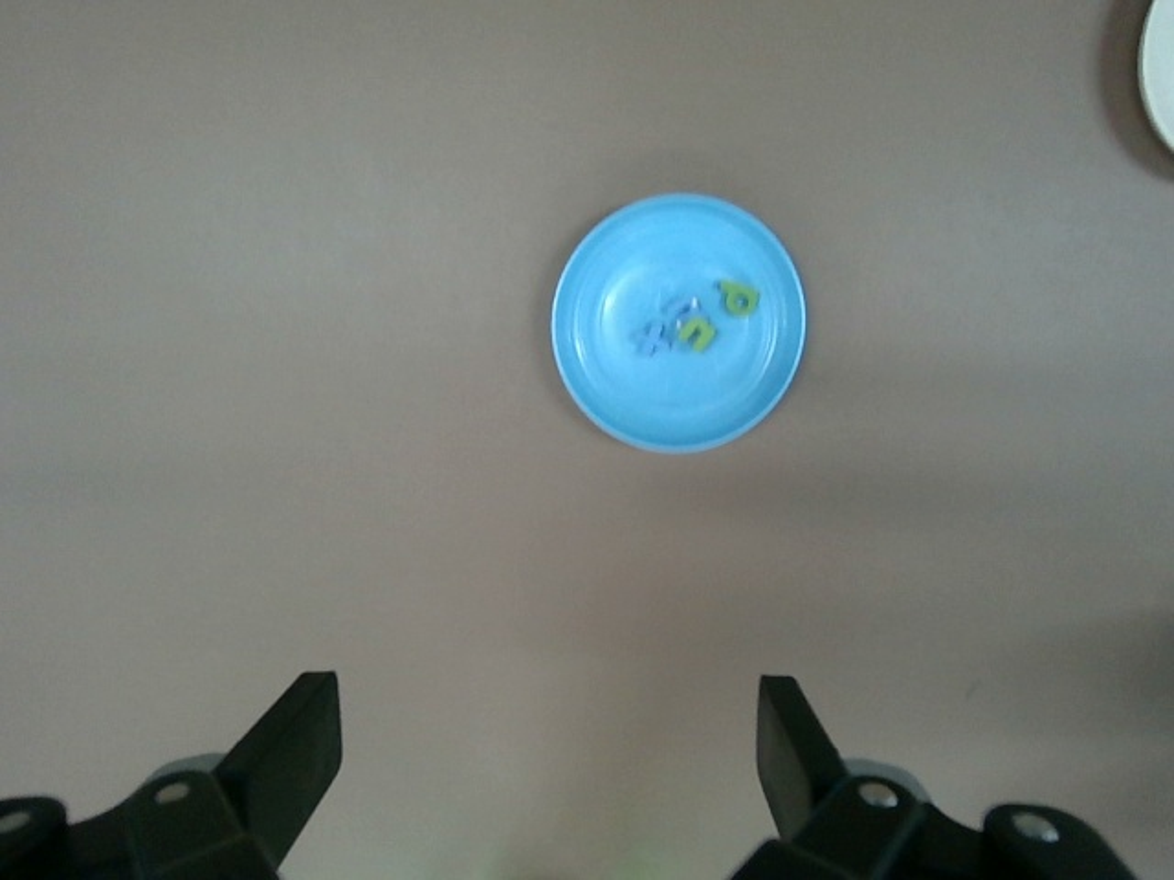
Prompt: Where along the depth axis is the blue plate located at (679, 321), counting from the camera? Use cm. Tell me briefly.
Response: The distance between the lens and the blue plate located at (679, 321) is 57.2 cm.

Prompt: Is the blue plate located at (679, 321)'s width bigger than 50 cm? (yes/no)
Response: No.

